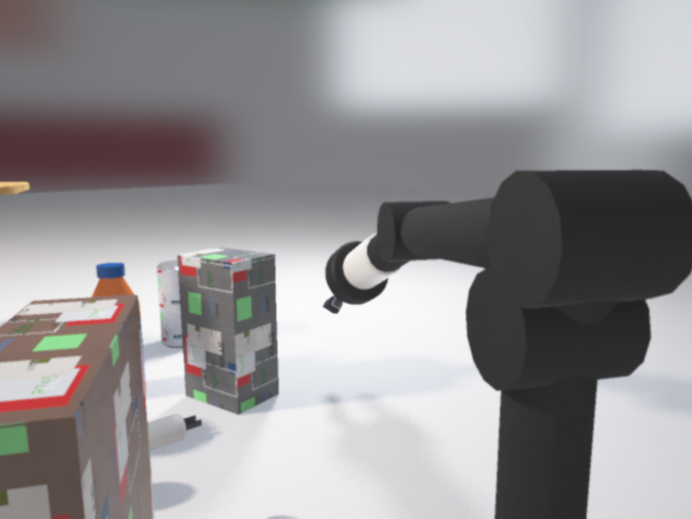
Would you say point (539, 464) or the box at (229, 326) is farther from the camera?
the box at (229, 326)
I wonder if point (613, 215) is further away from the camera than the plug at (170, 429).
no
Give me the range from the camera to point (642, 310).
238 millimeters
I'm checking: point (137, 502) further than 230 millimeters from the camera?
yes
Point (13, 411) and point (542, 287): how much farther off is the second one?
33 millimeters
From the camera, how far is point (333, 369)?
725 millimeters
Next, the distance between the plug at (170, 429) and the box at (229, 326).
116 millimeters
